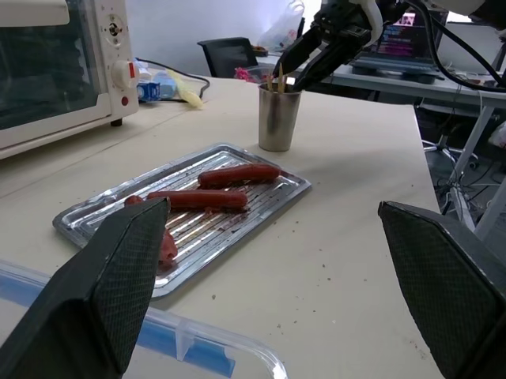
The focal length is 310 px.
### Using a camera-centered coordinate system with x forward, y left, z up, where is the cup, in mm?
(411, -36, 111)

